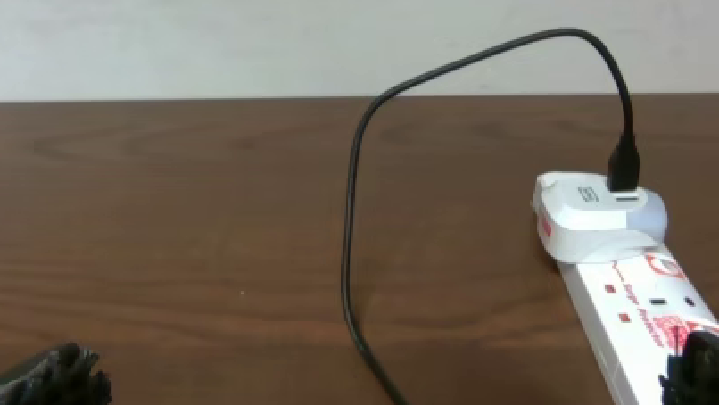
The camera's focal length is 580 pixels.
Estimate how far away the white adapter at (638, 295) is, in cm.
31.6
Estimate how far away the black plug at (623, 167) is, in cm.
34.6
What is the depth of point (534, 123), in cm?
53.8
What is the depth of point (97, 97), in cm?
62.6
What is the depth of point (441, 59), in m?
0.59
